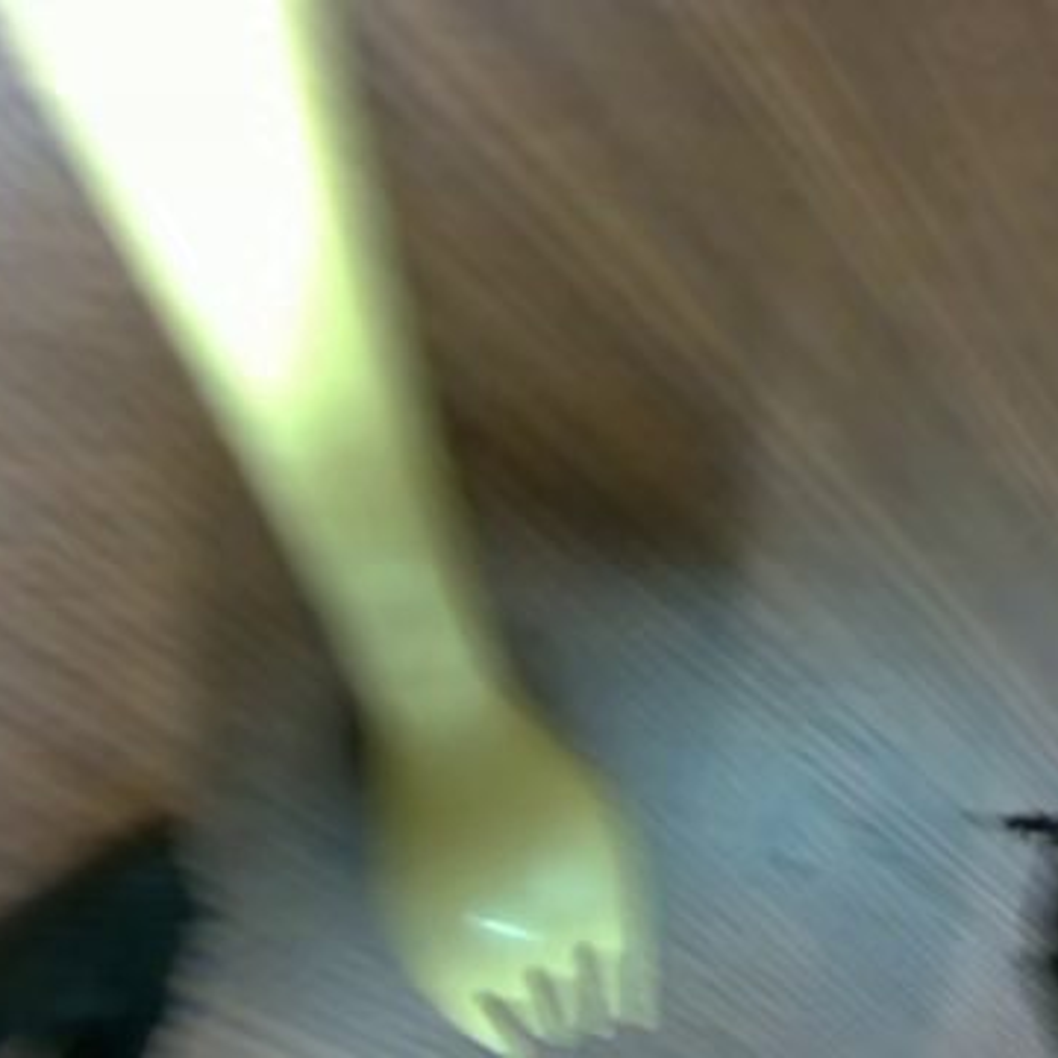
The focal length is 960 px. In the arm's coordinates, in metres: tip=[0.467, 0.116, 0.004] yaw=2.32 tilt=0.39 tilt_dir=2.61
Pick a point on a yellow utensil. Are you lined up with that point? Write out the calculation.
Yellow utensil: pixel (186, 86)
Where the gripper would land: (566, 788)
Error right in the picture ≈ -0.031 m
Error up in the picture ≈ 0.071 m
Picture right, in the arm's axes = (cos(yaw), sin(yaw)) = (cos(2.32), sin(2.32)) = (-0.681, 0.732)
Picture up, in the arm's axes = (-sin(yaw), cos(yaw)) = (-0.732, -0.681)
Move = error right · picture right + error up · picture up = -0.031 · (-0.681, 0.732) + 0.071 · (-0.732, -0.681) = (-0.031, -0.071) m
New position = tip + move = (0.467, 0.116) + (-0.031, -0.071) = (0.436, 0.045) m
Distance to move = √((-0.031)² + (-0.071)²) = 0.077 m
Lined up (within 0.02 m)? 0.077 ≥ 0.02, so no
